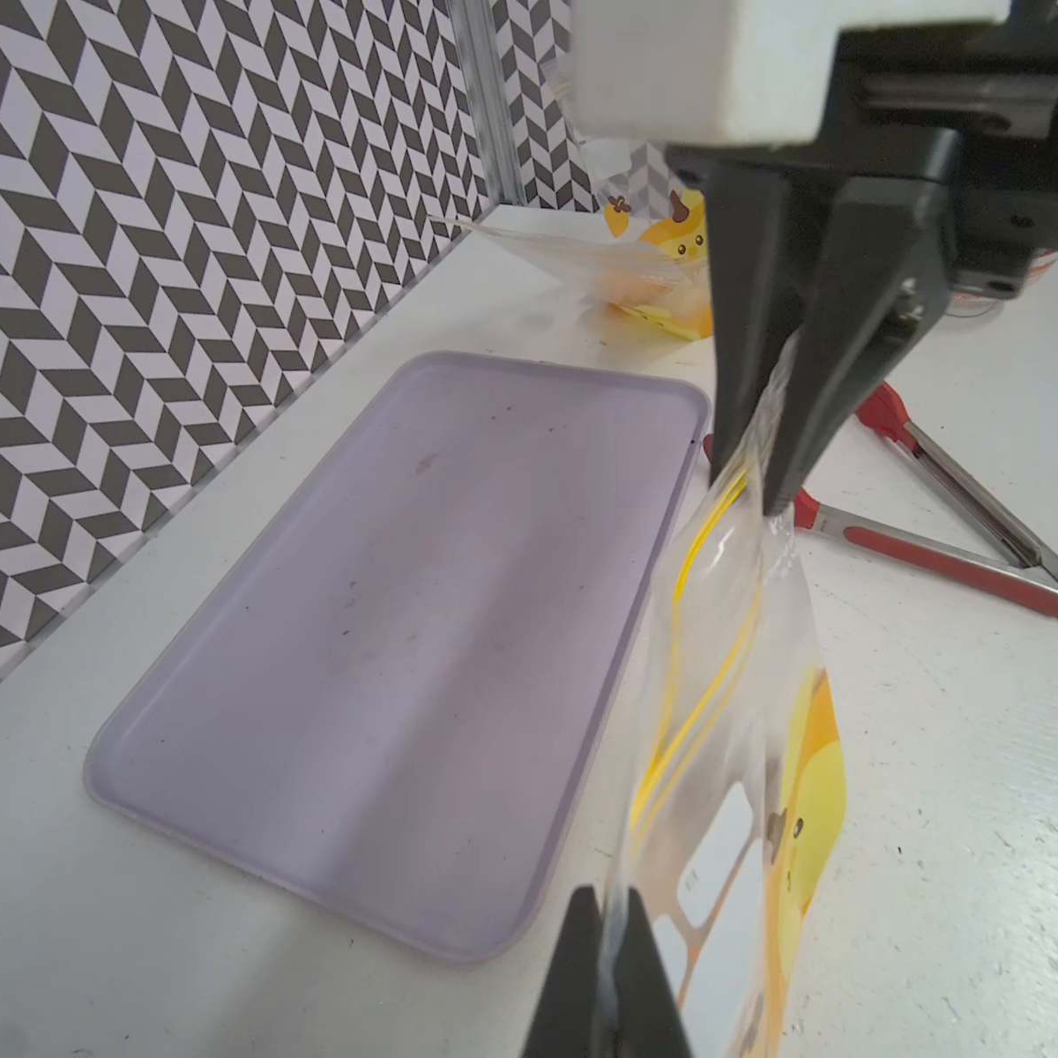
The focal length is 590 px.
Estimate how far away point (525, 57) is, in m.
0.68
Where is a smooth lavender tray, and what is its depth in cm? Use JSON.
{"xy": [398, 641], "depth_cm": 35.6}
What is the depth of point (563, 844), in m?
0.28
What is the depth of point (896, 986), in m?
0.23
